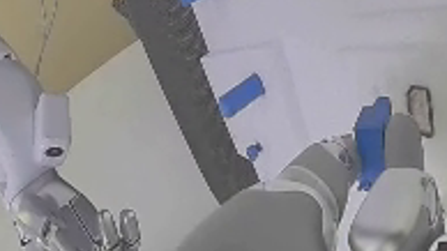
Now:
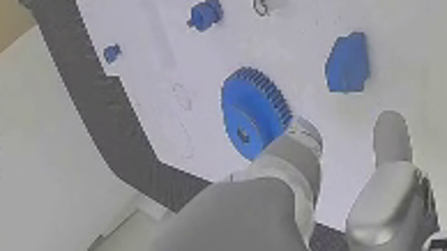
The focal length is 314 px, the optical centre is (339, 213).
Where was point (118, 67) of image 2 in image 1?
[256, 158]
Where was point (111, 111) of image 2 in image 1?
[233, 171]
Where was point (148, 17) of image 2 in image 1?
[303, 143]
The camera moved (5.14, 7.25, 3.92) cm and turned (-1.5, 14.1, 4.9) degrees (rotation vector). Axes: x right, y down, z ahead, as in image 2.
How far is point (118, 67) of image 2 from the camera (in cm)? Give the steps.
In image 1: (256, 158)
Lens distortion: too large to triangulate
Estimated depth ≈ 26.1 cm
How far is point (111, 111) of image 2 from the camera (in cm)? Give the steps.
In image 1: (233, 171)
Lens distortion: too large to triangulate
Estimated depth ≈ 37.3 cm
